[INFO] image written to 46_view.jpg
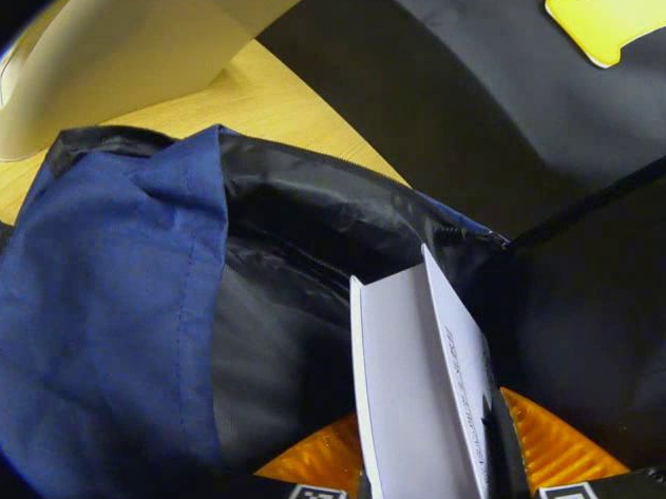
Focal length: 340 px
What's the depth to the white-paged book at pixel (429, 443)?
Around 2.9 inches.

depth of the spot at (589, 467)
Around 2.1 inches.

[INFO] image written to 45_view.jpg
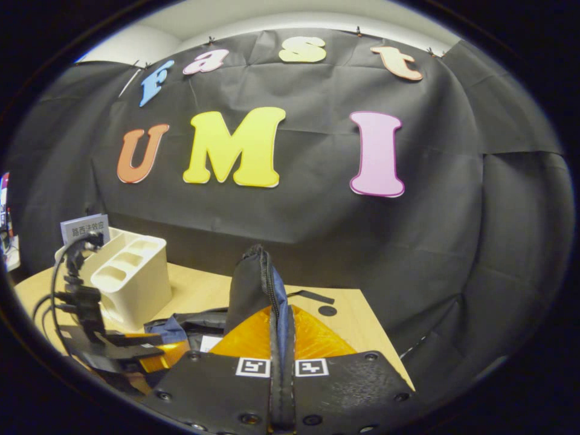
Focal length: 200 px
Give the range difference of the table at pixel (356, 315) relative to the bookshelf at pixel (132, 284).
Around 8.1 inches.

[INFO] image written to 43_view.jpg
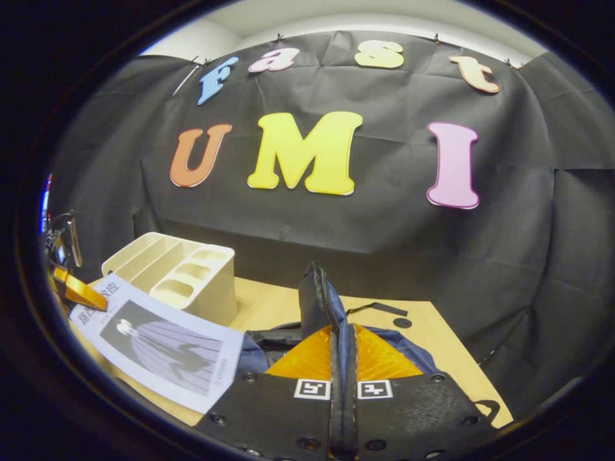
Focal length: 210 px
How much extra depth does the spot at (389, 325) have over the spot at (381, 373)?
Around 16.3 inches.

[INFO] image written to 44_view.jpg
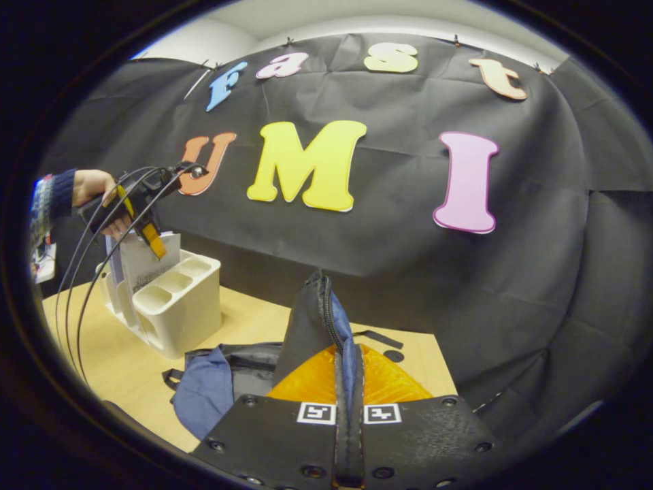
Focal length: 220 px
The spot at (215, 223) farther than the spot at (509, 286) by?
Around 11.7 inches.

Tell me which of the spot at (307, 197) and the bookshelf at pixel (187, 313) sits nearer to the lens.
The bookshelf at pixel (187, 313).

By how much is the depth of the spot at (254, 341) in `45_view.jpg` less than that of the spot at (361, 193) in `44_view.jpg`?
18.9 inches.

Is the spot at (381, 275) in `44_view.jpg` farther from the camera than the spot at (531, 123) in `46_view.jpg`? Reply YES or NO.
YES.

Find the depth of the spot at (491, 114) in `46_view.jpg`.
Around 13.5 inches.

